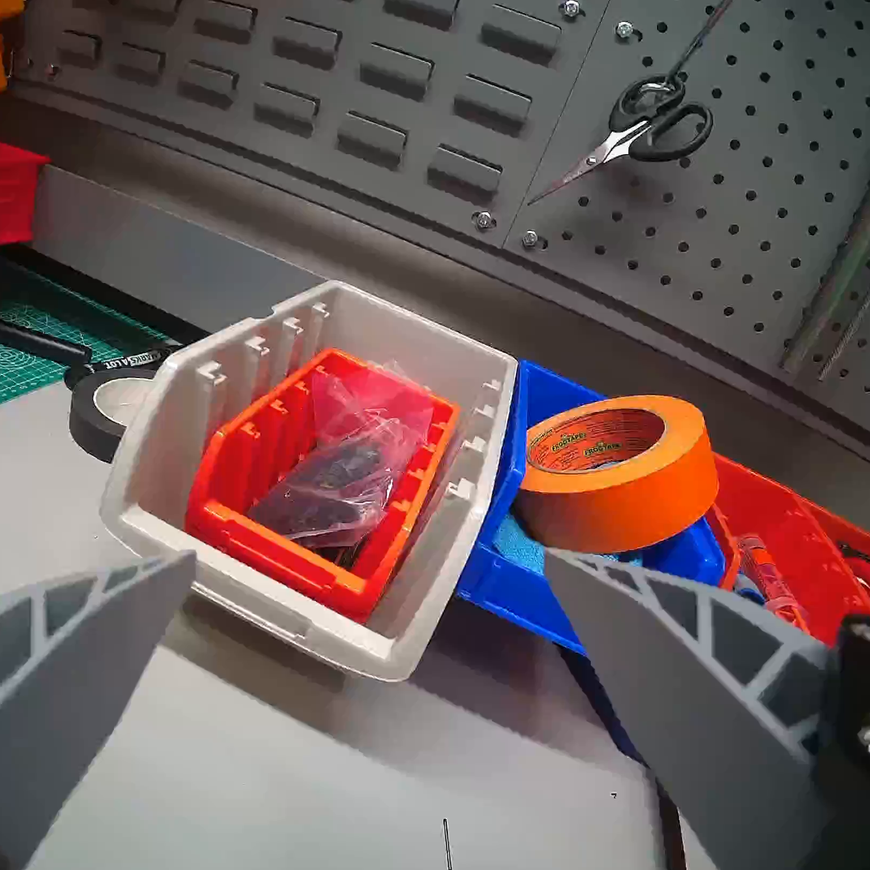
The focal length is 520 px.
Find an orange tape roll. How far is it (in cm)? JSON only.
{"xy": [621, 473], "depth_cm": 24.0}
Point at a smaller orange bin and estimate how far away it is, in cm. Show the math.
Pixel: (248, 455)
Edges: (223, 426), (418, 517)
Apparent size = √((418 − 223)² + (517 − 426)²) = 215 px
True size ≈ 10.1 cm
Depth = focal length × true size ÷ apparent size = 520 × 10.1 ÷ 215 = 24.4 cm
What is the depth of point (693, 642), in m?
0.065
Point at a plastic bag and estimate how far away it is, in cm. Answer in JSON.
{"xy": [372, 422], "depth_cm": 34.2}
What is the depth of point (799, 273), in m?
0.321
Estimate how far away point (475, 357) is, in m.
0.372
